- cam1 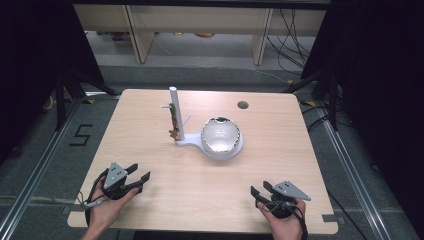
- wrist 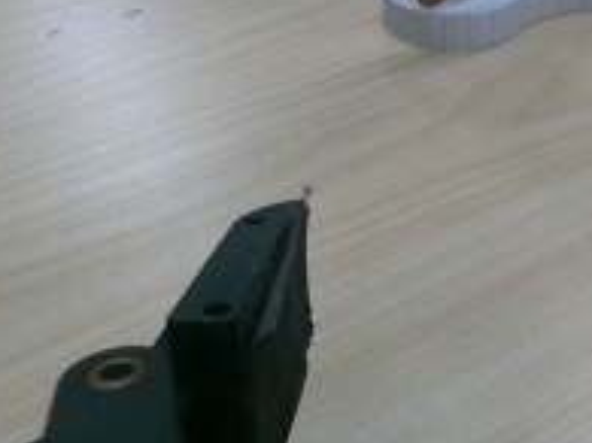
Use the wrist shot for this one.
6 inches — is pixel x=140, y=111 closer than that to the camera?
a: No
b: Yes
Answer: a: No
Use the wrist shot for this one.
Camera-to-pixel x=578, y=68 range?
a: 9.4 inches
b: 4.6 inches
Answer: a: 9.4 inches
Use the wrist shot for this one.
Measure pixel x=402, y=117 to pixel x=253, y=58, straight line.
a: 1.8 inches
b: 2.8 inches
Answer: b: 2.8 inches
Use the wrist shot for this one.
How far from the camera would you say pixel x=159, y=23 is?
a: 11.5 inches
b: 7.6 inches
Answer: a: 11.5 inches
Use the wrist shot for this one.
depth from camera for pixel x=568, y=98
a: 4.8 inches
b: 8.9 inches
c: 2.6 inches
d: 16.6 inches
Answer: b: 8.9 inches
